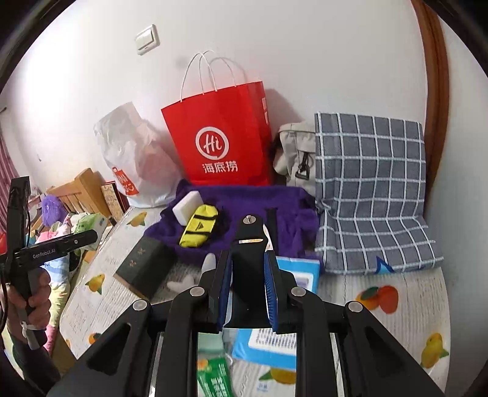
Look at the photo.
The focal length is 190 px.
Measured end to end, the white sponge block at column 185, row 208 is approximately 8 cm.
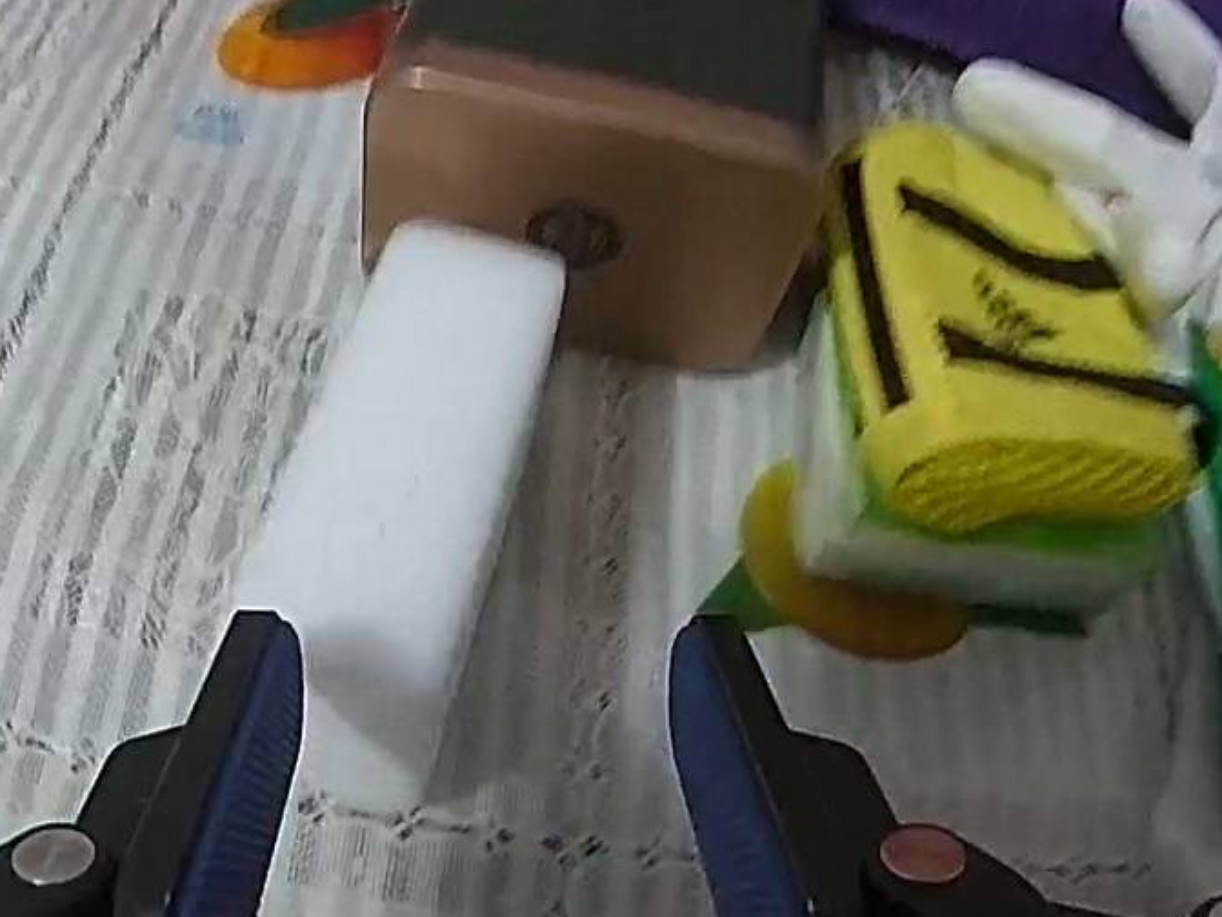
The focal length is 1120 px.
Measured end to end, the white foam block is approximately 9 cm.
